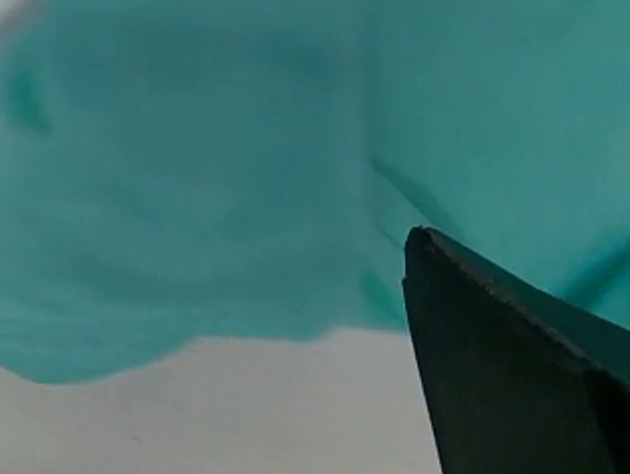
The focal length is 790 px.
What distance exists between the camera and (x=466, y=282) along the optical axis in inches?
4.75

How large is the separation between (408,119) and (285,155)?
0.047 meters

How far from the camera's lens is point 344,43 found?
271 mm

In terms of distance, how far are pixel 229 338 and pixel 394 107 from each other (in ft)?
0.381

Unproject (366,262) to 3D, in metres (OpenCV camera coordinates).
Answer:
(0.019, 0.009, 0.305)

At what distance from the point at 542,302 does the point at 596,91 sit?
0.220m

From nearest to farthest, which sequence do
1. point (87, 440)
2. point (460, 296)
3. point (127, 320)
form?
point (460, 296) < point (127, 320) < point (87, 440)

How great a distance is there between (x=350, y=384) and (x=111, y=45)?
7.23 inches

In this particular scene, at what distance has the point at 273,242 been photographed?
29.7 centimetres

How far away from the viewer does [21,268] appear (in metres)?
0.287

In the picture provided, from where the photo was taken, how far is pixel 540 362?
0.095 metres

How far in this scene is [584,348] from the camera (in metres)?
0.095

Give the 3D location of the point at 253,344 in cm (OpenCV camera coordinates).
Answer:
(-2.6, 4.4, 33.3)

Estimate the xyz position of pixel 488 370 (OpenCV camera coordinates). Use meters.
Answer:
(0.023, 0.018, 0.112)

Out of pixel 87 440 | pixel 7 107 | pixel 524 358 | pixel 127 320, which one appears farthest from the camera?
pixel 87 440

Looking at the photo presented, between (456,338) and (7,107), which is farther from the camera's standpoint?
(7,107)

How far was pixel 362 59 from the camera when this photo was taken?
27.6 cm

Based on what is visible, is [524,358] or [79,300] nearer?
[524,358]

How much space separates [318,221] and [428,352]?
15.7 cm

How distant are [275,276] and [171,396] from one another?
0.250 ft

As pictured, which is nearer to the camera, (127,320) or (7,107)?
(7,107)

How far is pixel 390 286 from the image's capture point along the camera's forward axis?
31.5cm

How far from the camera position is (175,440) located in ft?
1.149
